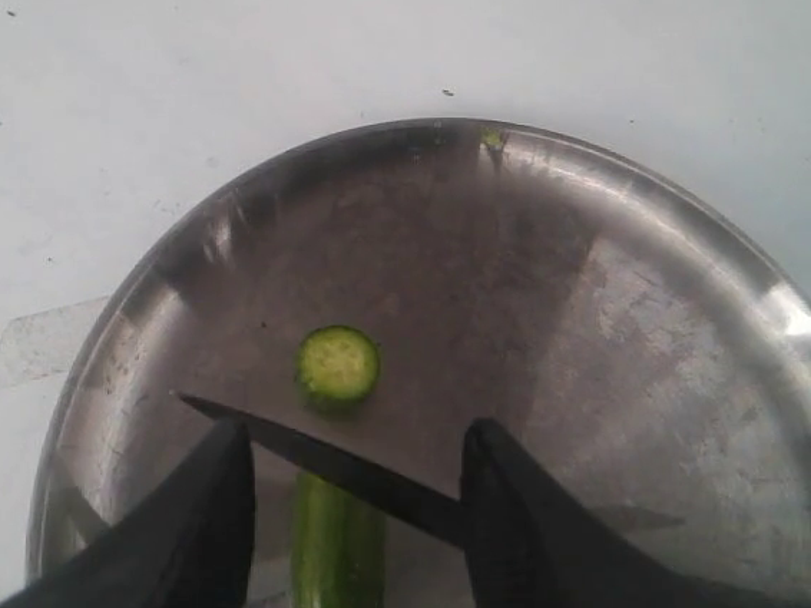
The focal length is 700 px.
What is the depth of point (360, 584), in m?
0.171
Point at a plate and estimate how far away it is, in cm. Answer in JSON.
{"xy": [611, 329], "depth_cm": 24.1}
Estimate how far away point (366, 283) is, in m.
0.233
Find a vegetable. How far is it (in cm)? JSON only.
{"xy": [340, 588], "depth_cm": 16.8}
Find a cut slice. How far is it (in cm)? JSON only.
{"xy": [340, 366], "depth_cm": 20.4}
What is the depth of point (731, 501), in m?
0.224
